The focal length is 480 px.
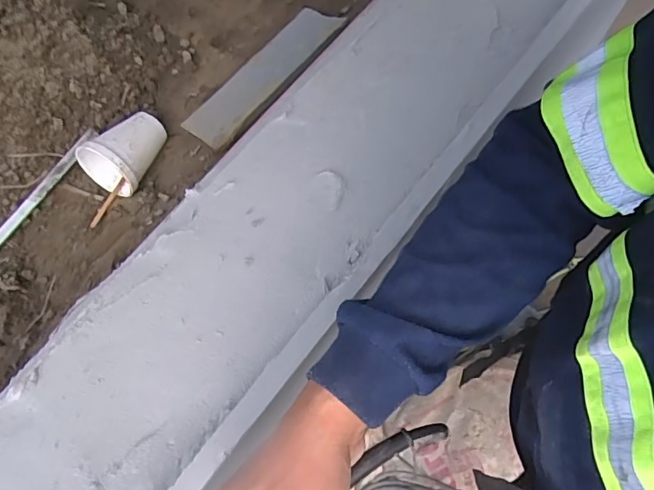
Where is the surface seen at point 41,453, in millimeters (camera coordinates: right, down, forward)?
(-226, 165, 378)

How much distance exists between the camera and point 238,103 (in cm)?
63.3

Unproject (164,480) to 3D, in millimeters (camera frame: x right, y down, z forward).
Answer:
(-124, 180, 365)

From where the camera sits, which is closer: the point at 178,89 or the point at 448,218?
the point at 448,218

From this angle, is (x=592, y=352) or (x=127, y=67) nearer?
(x=592, y=352)

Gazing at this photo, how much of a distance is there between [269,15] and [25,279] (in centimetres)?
50.6

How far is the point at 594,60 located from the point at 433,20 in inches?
10.89

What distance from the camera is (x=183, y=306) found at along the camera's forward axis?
0.415 m

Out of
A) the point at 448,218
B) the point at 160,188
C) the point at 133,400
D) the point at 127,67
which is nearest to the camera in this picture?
the point at 448,218

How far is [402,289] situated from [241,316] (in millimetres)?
176

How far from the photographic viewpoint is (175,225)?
0.446 m

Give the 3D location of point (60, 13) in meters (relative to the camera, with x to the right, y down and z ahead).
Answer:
(-0.354, -0.308, 0.634)

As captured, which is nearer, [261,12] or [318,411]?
[318,411]

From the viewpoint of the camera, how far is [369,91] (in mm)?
487

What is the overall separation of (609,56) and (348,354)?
224mm

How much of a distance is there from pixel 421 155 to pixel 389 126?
1.85 inches

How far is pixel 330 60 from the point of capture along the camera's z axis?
50.7cm

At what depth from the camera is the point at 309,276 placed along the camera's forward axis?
418 mm

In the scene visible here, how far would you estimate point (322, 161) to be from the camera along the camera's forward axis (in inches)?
17.98

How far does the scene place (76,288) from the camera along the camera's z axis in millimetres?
578

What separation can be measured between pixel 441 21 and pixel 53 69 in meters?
0.494

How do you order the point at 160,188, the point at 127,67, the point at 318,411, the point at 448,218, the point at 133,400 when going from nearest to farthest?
the point at 318,411 → the point at 448,218 → the point at 133,400 → the point at 160,188 → the point at 127,67

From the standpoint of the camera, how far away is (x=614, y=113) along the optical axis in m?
0.247
